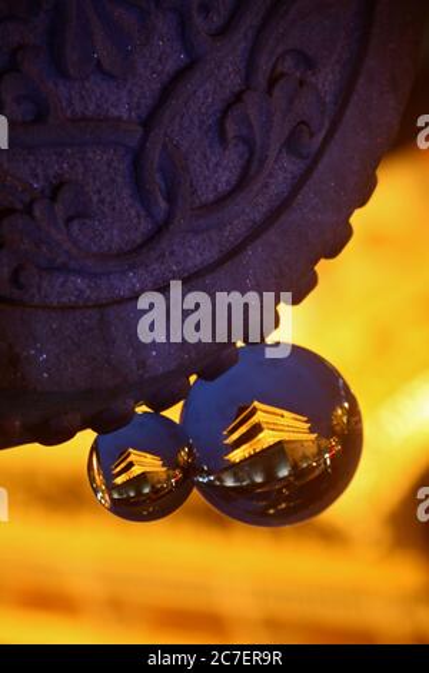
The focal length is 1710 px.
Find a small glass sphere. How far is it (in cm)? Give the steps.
Pixel: (273, 437)
Endpoints: (210, 501), (336, 371)
Size in pixels = √((336 - 210)² + (501 - 371)²) = 181 px
Actual size ≈ 8.0 cm
Depth = focal length × actual size / size in pixels = 1710 × 8.0 / 181 = 75.6 cm
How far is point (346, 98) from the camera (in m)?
0.767
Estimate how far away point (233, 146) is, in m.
0.745
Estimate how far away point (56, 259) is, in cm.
71.7
